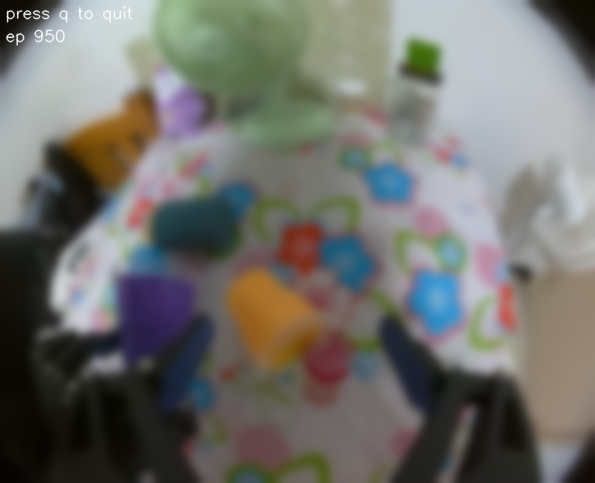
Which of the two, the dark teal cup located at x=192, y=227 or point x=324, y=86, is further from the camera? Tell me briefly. Point x=324, y=86 is further away.
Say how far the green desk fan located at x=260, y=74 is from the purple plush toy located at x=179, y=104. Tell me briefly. The distance is about 25.6 cm.
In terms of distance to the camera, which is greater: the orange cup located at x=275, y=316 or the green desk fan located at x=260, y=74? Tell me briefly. The green desk fan, it's more distant.
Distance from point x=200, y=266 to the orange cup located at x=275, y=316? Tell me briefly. approx 15.2 cm
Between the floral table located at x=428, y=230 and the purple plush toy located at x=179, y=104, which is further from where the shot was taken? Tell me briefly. The purple plush toy lies farther out.
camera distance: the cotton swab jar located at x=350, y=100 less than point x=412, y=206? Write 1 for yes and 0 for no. 0
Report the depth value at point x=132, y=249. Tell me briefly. 30.4 cm from the camera.
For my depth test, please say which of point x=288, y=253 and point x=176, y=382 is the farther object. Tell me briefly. Point x=288, y=253 is more distant.
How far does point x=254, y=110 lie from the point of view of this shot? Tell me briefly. Roughly 35.7 cm.
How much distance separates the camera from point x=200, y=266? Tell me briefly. Maybe 27.1 cm.
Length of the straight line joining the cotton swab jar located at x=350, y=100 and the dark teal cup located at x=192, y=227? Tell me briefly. I'd say 34.0 cm.
